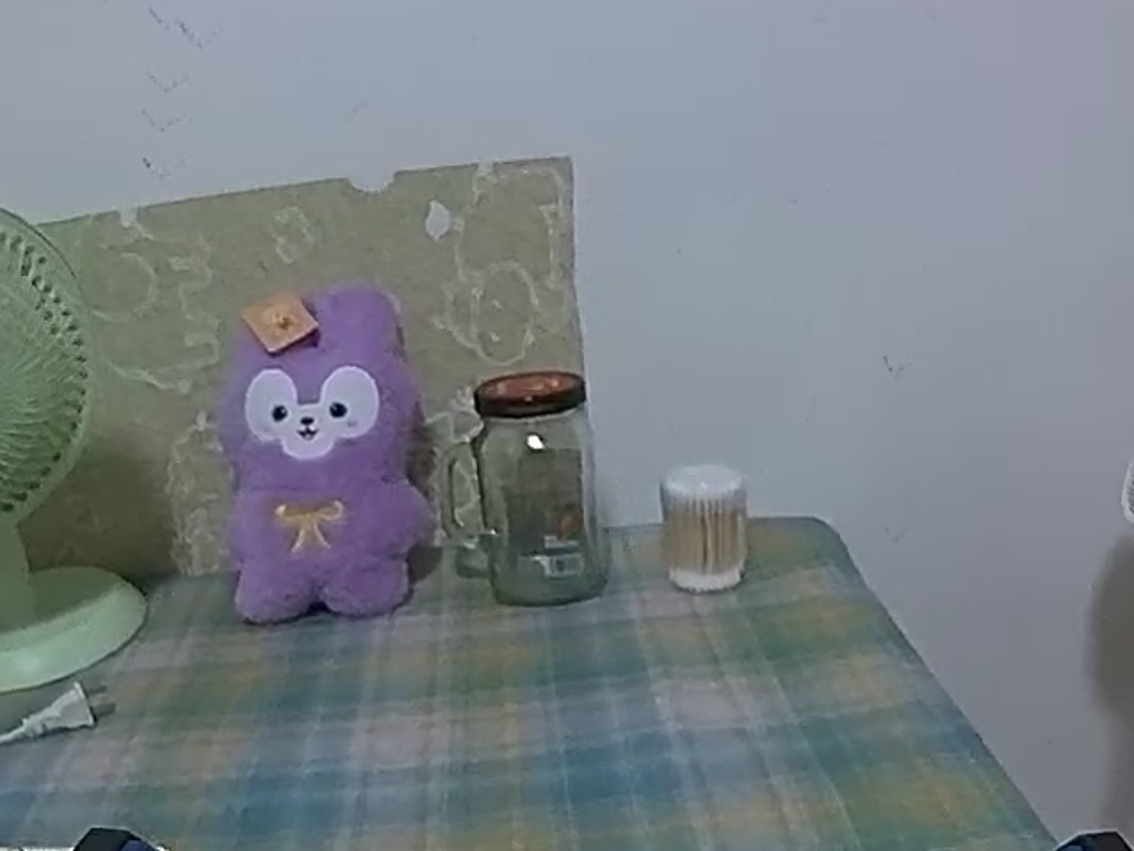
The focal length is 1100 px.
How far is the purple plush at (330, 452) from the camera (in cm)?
74.3
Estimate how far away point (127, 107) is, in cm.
68.3
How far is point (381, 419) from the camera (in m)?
0.709
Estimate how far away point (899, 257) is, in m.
0.780
